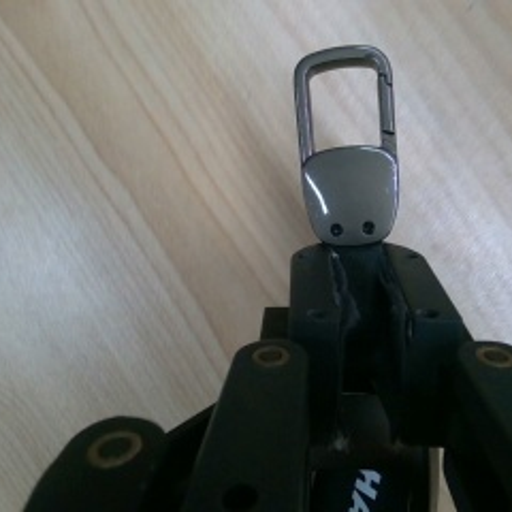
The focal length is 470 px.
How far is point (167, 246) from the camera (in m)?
0.134
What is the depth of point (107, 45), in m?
0.136
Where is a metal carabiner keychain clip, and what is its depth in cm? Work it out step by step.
Pixel: (348, 178)
Edges: (340, 47), (354, 243)
Size in pixels = √((354 - 340)² + (243 - 47)²) = 196 px
True size ≈ 3.8 cm
Distance = focal length × true size / size in pixels = 470 × 3.8 / 196 = 9.1 cm
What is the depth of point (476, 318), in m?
0.133
